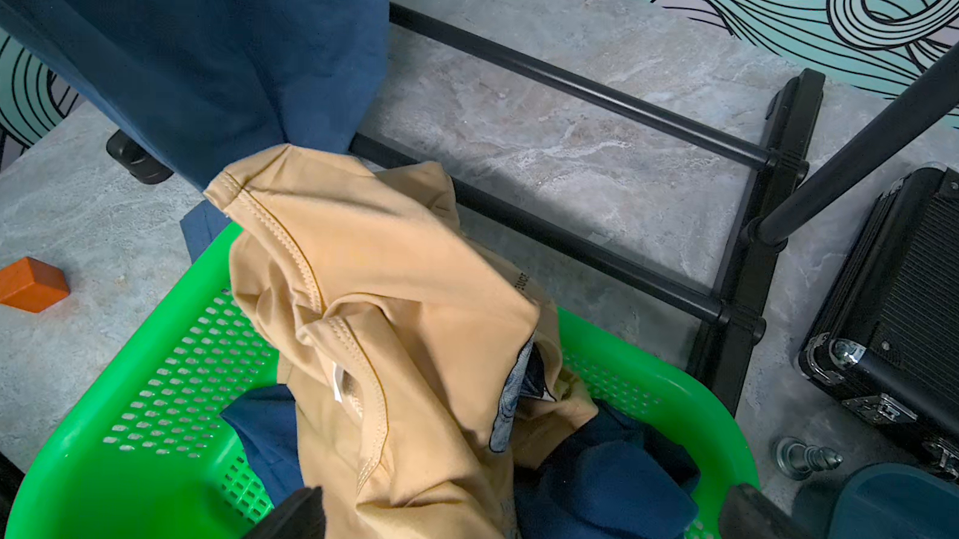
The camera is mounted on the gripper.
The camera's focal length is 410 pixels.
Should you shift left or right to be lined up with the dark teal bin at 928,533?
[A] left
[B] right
B

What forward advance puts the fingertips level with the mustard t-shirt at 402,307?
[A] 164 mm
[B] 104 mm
B

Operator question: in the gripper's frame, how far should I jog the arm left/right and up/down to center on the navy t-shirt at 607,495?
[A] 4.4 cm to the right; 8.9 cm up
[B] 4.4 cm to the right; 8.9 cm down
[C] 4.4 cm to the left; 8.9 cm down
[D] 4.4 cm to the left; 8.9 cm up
B

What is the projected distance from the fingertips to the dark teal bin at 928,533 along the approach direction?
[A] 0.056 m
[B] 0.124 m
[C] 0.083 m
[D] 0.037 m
B

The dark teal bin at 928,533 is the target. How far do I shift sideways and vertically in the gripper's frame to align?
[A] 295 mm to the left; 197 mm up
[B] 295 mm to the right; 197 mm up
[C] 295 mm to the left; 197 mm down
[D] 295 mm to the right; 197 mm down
D

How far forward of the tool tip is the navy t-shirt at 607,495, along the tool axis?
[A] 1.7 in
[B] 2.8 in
B

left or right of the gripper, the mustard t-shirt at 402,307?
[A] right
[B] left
B

